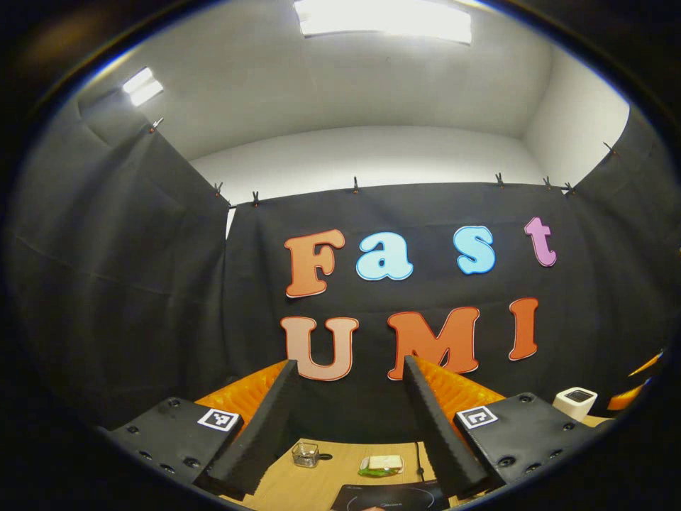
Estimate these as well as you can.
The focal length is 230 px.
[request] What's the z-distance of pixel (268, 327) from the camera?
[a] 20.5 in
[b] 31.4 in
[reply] b
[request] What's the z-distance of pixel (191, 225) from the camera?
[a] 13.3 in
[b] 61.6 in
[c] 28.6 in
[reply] c
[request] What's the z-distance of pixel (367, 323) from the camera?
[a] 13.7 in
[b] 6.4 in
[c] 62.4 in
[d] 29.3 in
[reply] d
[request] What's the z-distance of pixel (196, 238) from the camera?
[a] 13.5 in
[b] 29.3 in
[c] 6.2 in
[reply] b
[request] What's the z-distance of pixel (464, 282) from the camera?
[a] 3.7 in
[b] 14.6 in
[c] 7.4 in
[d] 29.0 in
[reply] d
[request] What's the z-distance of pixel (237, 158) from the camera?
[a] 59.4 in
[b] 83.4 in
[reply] b
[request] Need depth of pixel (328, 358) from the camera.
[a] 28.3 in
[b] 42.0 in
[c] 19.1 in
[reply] a
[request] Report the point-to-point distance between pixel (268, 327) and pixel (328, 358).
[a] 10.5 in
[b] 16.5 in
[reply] a
